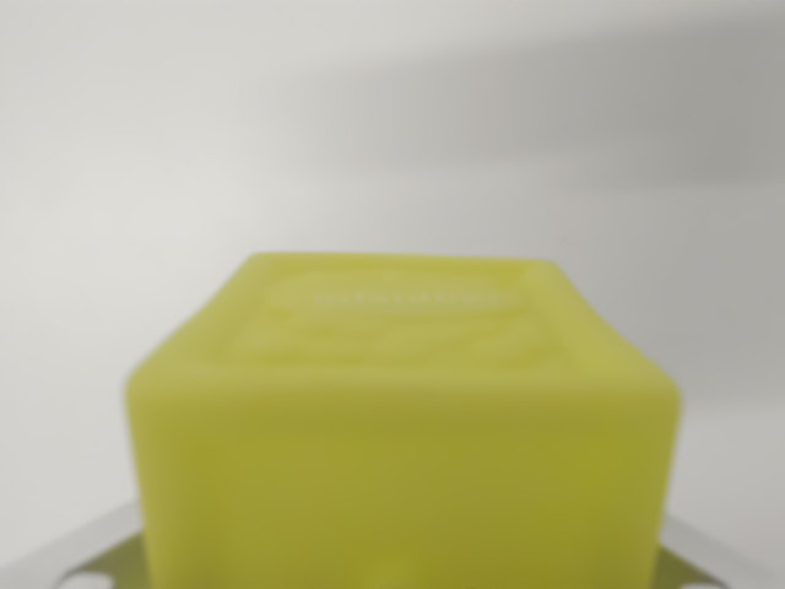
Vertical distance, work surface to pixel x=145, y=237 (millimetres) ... 0
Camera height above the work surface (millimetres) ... 301
